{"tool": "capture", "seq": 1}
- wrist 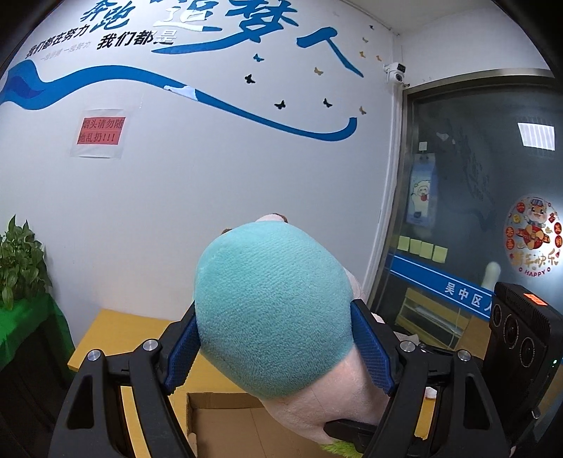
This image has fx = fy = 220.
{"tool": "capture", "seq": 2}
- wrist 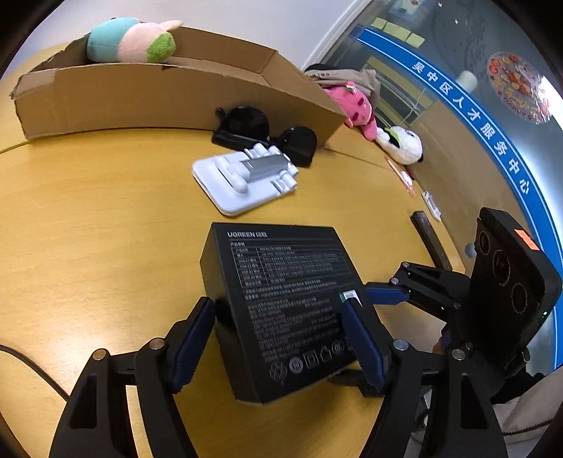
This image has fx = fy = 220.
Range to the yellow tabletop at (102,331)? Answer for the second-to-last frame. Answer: Around 566 mm.
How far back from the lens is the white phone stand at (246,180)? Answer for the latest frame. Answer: Depth: 187 mm.
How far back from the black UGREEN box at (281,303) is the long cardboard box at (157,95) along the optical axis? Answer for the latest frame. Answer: by 39 mm
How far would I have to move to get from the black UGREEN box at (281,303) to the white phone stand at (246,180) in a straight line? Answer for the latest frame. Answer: About 122 mm, straight-line.
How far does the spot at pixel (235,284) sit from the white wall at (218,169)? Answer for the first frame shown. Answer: About 761 mm, straight-line.
